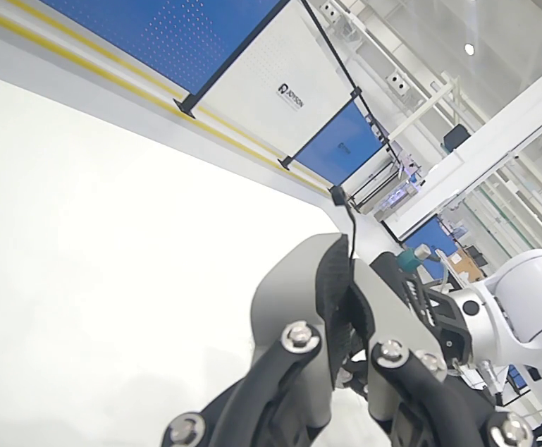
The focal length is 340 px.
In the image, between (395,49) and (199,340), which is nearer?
(199,340)

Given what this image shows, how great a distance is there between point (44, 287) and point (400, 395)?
24.2 cm

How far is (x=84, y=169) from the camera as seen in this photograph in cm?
35.1

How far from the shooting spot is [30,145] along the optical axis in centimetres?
32.4

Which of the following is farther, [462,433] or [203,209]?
[203,209]

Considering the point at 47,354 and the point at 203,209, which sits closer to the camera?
the point at 47,354

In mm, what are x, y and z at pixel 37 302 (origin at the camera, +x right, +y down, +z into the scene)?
(-143, 49, 229)

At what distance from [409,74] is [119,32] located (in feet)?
16.967

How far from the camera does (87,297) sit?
257mm

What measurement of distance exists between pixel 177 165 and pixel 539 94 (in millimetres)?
5013

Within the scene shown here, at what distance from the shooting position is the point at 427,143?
5.658 m

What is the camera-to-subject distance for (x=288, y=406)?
0.260 ft

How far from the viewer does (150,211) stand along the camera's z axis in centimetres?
38.1

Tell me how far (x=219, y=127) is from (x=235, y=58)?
58.1 centimetres

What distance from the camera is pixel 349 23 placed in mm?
5399

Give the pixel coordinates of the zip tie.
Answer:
(352,234)

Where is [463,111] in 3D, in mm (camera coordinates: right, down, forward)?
(3257, -1964, 5442)

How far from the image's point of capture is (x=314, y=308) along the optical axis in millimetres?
98
